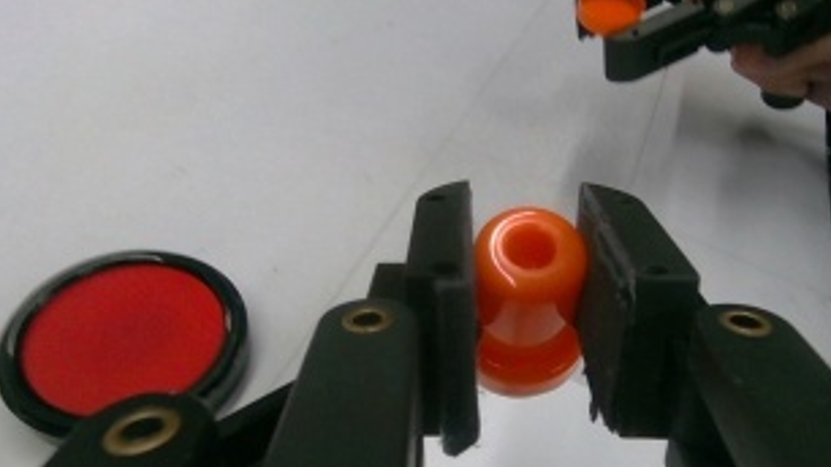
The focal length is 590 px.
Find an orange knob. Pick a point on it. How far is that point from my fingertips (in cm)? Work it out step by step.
Where the fingertips would meet: pixel (509, 265), depth ≈ 10.8 cm
Orange knob: pixel (528, 243), depth ≈ 9.5 cm
Forward = object depth - fingertip depth = 9.5 - 10.8 = -1.3 cm
Right of the fingertips ≈ 0.2 cm
Down from the fingertips ≈ -0.3 cm
Total distance = sqrt(forward^2 + right^2 + down^2) = sqrt((-1.3)^2 + 0.2^2 + (-0.3)^2) = 1.3 cm
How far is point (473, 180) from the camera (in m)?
0.274
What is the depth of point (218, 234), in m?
0.226
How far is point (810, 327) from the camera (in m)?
0.259
